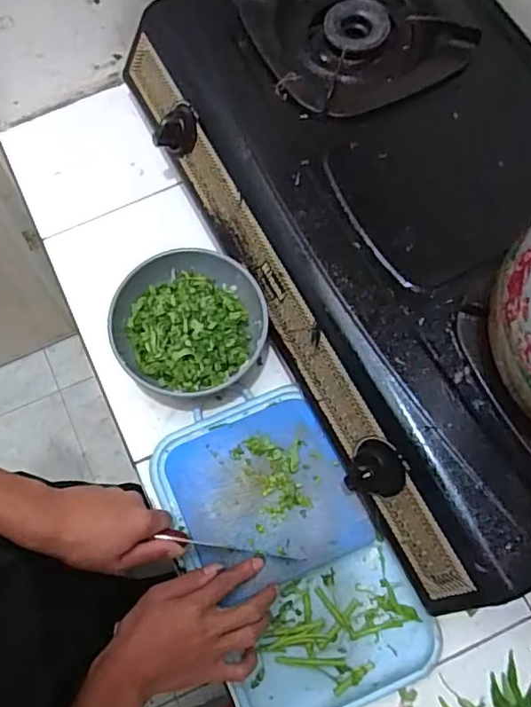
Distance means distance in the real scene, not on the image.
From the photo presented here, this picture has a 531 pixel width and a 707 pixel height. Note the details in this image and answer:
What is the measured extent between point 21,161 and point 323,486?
1.779 ft

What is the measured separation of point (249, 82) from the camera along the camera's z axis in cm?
62.8

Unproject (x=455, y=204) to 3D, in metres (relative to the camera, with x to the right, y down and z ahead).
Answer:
(0.179, -0.141, 0.587)

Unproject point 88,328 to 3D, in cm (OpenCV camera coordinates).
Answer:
(-21.6, -2.9, 68.0)

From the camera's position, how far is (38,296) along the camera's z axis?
1183 millimetres

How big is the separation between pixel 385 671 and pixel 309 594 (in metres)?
0.095

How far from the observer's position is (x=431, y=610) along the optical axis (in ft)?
1.760

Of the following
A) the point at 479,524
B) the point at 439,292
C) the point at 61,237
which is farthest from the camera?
the point at 61,237

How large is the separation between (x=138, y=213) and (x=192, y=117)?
13.5 cm

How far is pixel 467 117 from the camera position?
618 millimetres

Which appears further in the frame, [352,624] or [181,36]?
[181,36]

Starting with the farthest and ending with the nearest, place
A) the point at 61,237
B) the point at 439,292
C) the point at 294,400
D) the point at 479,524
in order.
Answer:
the point at 61,237
the point at 294,400
the point at 439,292
the point at 479,524

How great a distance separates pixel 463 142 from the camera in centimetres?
60.9

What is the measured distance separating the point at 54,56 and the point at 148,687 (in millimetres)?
687

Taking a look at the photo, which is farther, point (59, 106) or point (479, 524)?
point (59, 106)

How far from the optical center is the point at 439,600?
52.4cm

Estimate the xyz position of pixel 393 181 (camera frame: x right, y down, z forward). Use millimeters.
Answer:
(121, -166, 590)

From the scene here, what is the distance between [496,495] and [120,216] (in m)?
0.514

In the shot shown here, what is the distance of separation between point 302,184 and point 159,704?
3.800ft

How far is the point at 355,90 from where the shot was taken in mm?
626

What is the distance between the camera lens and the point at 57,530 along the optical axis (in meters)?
0.448

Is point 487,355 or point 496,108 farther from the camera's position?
point 496,108

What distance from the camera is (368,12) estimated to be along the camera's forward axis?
0.664m
